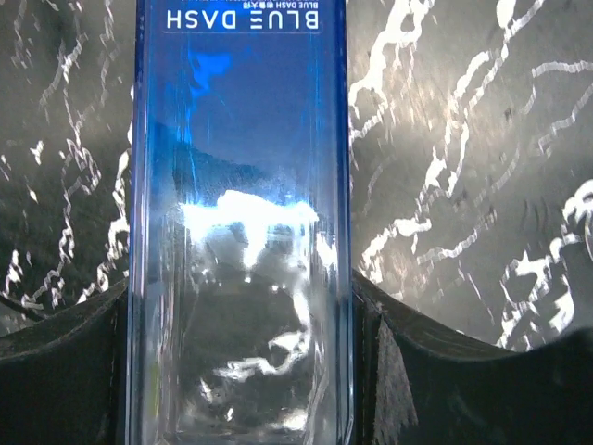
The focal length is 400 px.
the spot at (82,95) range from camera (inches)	10.7
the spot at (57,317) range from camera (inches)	3.5
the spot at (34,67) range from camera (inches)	10.6
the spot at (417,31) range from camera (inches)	9.5
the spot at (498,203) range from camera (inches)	10.3
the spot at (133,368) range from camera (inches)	3.9
